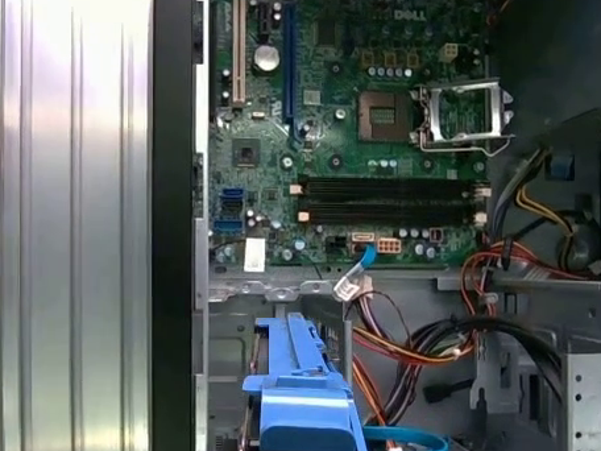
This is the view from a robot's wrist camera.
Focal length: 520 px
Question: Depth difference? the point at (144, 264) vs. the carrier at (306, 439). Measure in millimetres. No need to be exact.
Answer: 317

